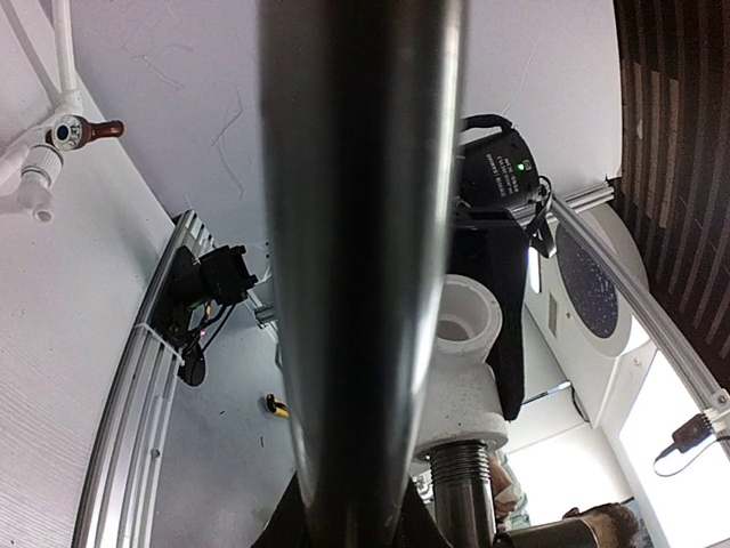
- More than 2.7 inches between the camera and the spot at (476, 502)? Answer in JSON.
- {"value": true}
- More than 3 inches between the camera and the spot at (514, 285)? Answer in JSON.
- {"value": true}
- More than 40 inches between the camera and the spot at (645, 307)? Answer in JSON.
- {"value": false}
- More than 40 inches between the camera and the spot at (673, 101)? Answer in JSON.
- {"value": true}
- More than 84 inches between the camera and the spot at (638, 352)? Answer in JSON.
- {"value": true}
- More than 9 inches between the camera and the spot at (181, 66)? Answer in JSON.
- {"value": true}
